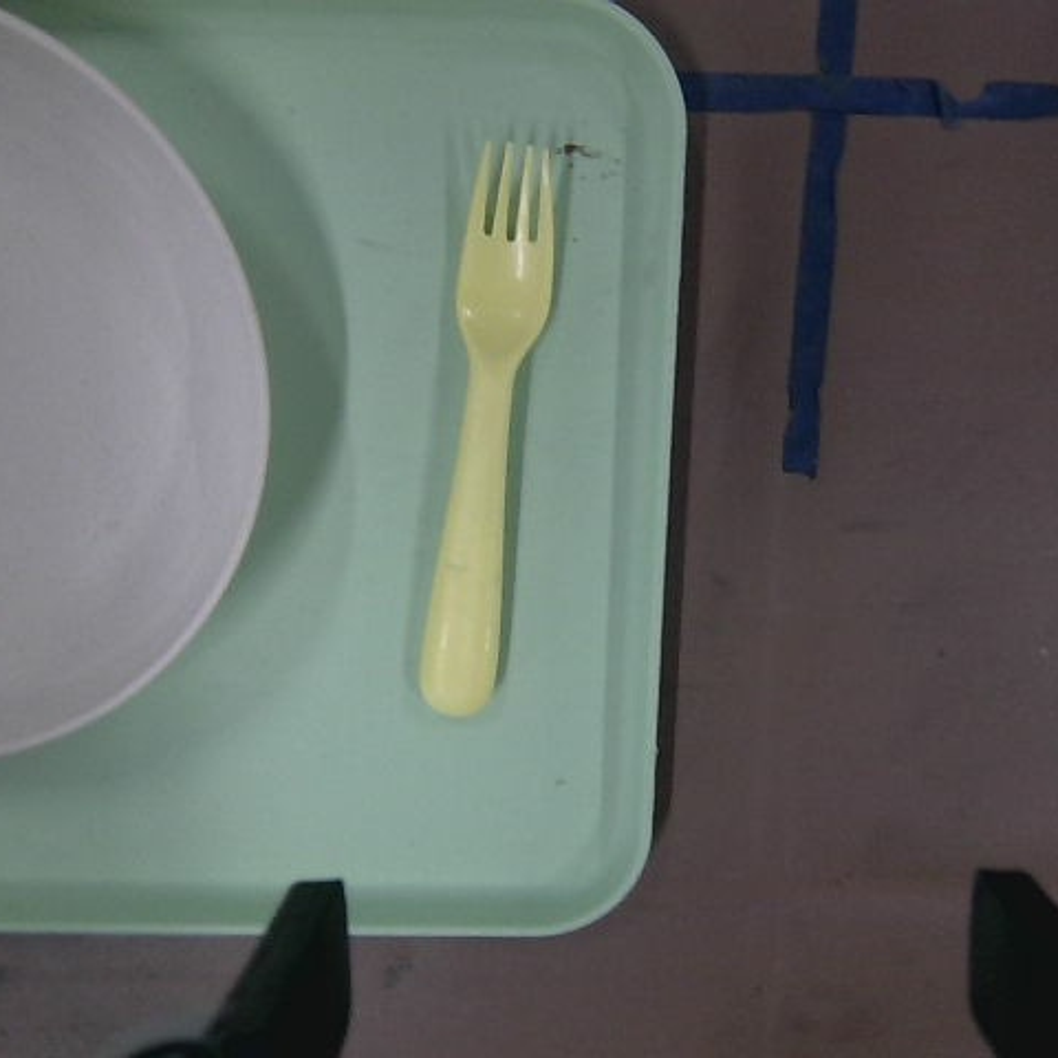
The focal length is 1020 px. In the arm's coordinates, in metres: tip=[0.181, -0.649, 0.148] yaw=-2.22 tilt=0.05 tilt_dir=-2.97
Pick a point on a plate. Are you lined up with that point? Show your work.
Plate: at (76, 351)
Going straight down, the gripper lands at: (605, 662)
Offset right in the image ~ -0.143 m
Offset up in the image ~ 0.094 m
Image right, in the arm's axes = (cos(yaw), sin(yaw)) = (cos(-2.22), sin(-2.22)) = (-0.605, -0.797)
Image up, in the arm's axes = (-sin(yaw), cos(yaw)) = (0.797, -0.605)
Move = offset right * image right + offset up * image up = -0.143 * (-0.605, -0.797) + 0.094 * (0.797, -0.605) = (0.161, 0.057) m
Target = tip + move = (0.181, -0.649) + (0.161, 0.057) = (0.342, -0.592) m
Distance to move = sqrt(0.161**2 + 0.057**2) = 0.171 m
Lined up (within 0.02 m)? 0.171 >= 0.02, so no
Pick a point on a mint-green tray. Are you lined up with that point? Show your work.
Mint-green tray: at (287, 754)
Going straight down, the gripper lands at: (605, 662)
Offset right in the image ~ -0.096 m
Offset up in the image ~ -0.026 m
Image right, in the arm's axes = (cos(yaw), sin(yaw)) = (cos(-2.22), sin(-2.22)) = (-0.605, -0.797)
Image up, in the arm's axes = (-sin(yaw), cos(yaw)) = (0.797, -0.605)
Move = offset right * image right + offset up * image up = -0.096 * (-0.605, -0.797) + (-0.026) * (0.797, -0.605) = (0.037, 0.092) m
Target = tip + move = (0.181, -0.649) + (0.037, 0.092) = (0.218, -0.557) m
Distance to move = sqrt(0.037**2 + 0.092**2) = 0.099 m
Lined up (within 0.02 m)? 0.099 >= 0.02, so no
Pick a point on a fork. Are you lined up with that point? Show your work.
Fork: at (508, 258)
Going straight down, the gripper lands at: (605, 662)
Offset right in the image ~ -0.023 m
Offset up in the image ~ 0.115 m
Image right, in the arm's axes = (cos(yaw), sin(yaw)) = (cos(-2.22), sin(-2.22)) = (-0.605, -0.797)
Image up, in the arm's axes = (-sin(yaw), cos(yaw)) = (0.797, -0.605)
Move = offset right * image right + offset up * image up = -0.023 * (-0.605, -0.797) + 0.115 * (0.797, -0.605) = (0.106, -0.051) m
Target = tip + move = (0.181, -0.649) + (0.106, -0.051) = (0.287, -0.700) m
Distance to move = sqrt(0.106**2 + (-0.051)**2) = 0.118 m
Lined up (within 0.02 m)? 0.118 >= 0.02, so no
